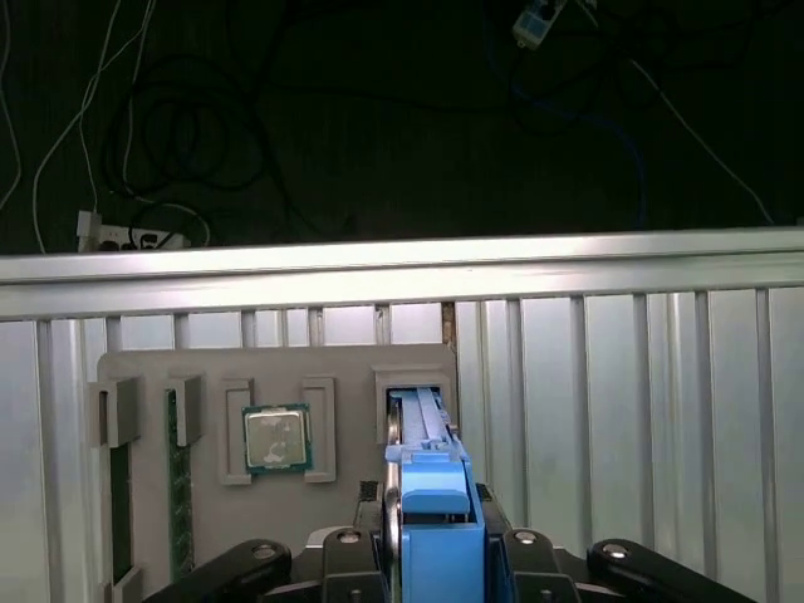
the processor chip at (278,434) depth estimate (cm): 27.5
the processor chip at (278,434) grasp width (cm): 3.5
